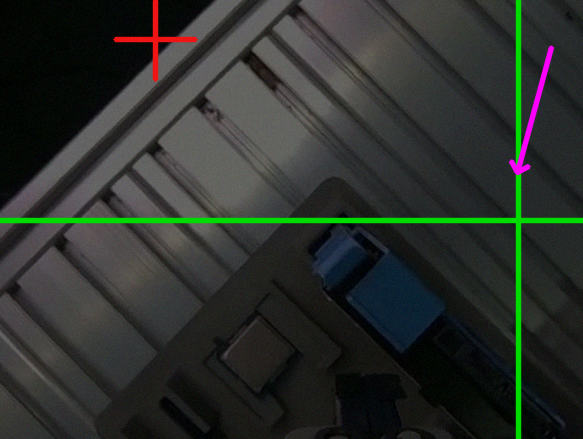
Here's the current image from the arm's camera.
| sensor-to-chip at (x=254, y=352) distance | 332 mm |
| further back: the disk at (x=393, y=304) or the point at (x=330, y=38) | the point at (x=330, y=38) |
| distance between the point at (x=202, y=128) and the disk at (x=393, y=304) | 202 mm |
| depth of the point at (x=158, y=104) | 355 mm |
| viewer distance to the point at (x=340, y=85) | 343 mm |
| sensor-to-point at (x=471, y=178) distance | 341 mm |
